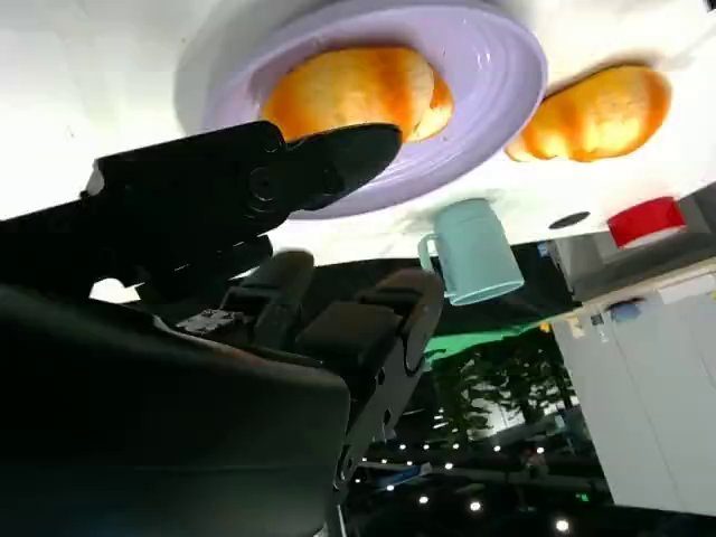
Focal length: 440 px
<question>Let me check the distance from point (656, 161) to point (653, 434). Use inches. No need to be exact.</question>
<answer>Looks like 87 inches.</answer>
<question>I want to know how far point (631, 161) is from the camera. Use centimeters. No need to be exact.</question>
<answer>It's about 46 centimeters away.</answer>
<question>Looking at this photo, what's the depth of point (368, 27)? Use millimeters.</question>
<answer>Somewhere near 194 millimeters.</answer>
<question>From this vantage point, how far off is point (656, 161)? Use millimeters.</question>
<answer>Close to 479 millimeters.</answer>
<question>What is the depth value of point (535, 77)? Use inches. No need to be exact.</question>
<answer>Approximately 9 inches.</answer>
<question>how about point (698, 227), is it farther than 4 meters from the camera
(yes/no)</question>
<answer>No.</answer>
